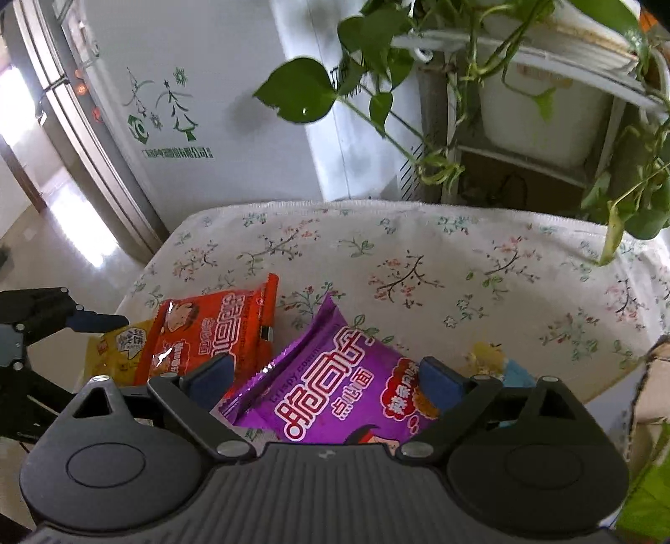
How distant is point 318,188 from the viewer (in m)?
0.29

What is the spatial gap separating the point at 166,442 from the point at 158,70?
1.249ft

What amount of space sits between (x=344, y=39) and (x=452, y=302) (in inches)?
9.41

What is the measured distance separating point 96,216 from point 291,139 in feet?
3.31

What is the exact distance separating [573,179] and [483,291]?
33.3cm

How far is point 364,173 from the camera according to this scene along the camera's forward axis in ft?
1.11

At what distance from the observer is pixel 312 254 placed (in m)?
0.27

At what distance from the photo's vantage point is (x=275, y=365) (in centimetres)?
15.8

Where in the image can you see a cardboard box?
(653, 398)

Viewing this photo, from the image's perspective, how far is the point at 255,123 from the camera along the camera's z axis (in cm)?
26.0

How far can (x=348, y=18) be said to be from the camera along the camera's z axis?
0.650 feet

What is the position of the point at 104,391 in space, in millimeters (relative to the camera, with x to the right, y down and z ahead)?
(-66, 31, 71)

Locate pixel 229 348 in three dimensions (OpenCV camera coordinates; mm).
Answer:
(-57, 37, 176)

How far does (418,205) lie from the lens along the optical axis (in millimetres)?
281

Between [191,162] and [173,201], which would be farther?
[173,201]

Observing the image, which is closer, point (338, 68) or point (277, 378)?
point (277, 378)

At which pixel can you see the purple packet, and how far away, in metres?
[335,389], 0.144 metres

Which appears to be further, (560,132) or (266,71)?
(560,132)

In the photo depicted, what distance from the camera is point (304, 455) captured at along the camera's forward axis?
5.3cm
